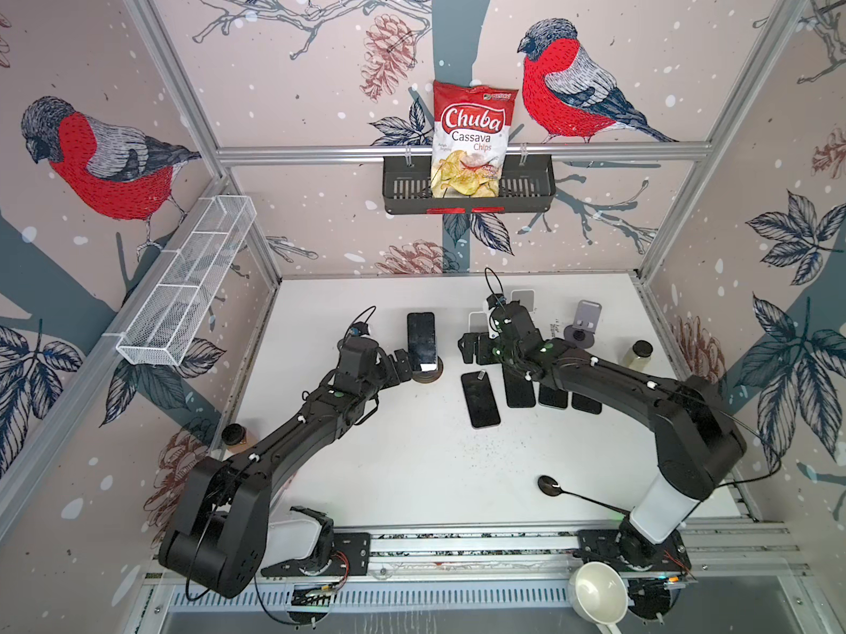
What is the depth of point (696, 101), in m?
0.880
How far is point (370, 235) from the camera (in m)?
1.169
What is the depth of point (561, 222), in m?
1.145
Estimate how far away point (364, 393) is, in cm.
70.1
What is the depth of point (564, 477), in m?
0.836
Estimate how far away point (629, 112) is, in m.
0.908
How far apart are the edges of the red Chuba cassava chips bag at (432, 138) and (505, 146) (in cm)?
16.4
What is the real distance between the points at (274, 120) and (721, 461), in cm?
105.7
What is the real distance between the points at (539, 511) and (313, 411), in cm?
52.6
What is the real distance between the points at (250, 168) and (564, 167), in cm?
80.9
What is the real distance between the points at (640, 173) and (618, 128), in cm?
15.1
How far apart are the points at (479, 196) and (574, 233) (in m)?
0.425
